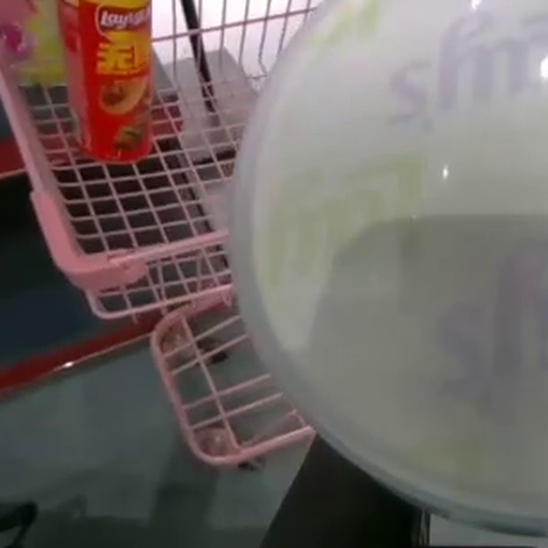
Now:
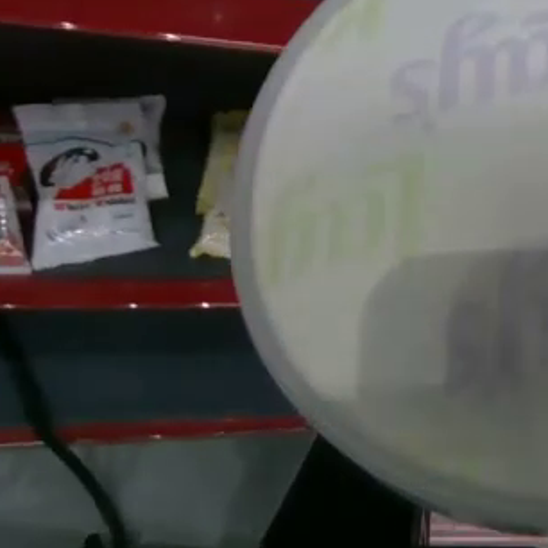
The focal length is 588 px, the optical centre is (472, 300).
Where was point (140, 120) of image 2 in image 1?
out of view
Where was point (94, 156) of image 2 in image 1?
out of view
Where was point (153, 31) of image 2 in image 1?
out of view
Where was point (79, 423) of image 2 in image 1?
out of view
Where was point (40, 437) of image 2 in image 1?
out of view
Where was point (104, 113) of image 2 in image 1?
out of view
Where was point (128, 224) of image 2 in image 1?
out of view
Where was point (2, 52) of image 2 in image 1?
out of view
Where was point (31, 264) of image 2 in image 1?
out of view
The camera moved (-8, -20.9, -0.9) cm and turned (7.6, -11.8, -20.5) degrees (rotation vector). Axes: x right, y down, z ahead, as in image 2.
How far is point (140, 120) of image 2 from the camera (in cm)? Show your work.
Match in image 1: out of view, so can't triangulate
Depth by eye ≈ 77.8 cm
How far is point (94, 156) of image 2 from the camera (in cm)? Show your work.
Match in image 1: out of view, so can't triangulate
Depth by eye ≈ 74.4 cm
